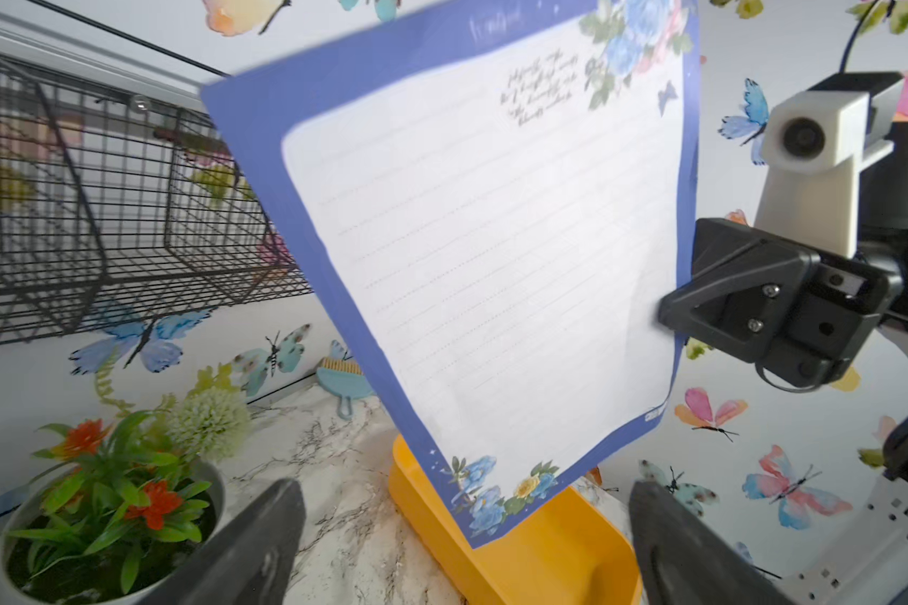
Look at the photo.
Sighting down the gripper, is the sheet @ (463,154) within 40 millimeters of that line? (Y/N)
N.
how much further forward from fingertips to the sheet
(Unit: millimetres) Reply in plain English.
That'd be 58 millimeters.
